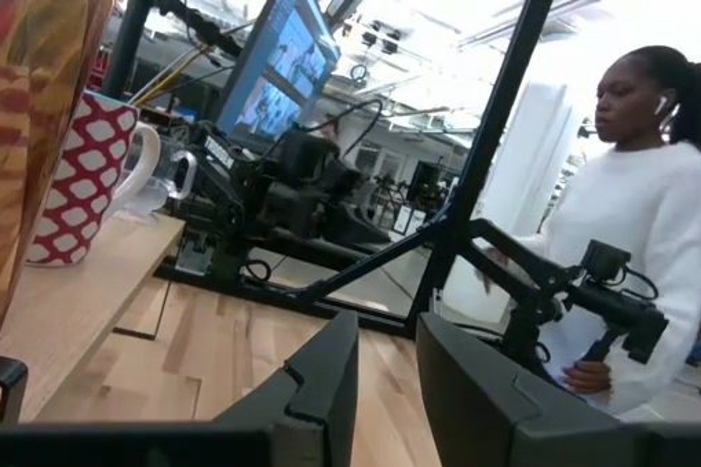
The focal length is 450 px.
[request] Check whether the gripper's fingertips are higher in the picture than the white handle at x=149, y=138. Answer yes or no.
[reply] no
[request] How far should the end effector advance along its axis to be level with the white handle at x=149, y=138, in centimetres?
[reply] 24.6 cm
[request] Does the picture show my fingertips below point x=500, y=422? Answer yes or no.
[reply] no
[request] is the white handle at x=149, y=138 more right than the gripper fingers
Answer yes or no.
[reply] no
